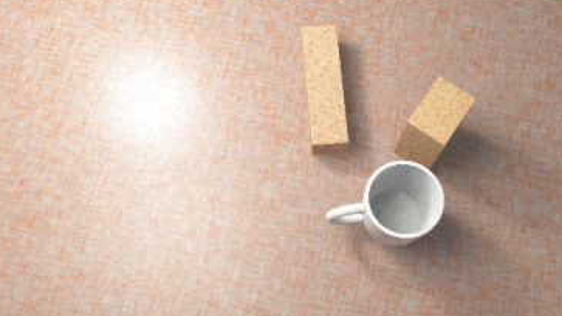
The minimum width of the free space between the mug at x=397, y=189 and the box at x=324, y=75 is 52 mm.
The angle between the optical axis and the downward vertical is 17 deg.
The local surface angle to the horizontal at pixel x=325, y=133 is 0 deg.
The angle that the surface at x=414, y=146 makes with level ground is 90 deg.
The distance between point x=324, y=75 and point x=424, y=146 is 143 mm.
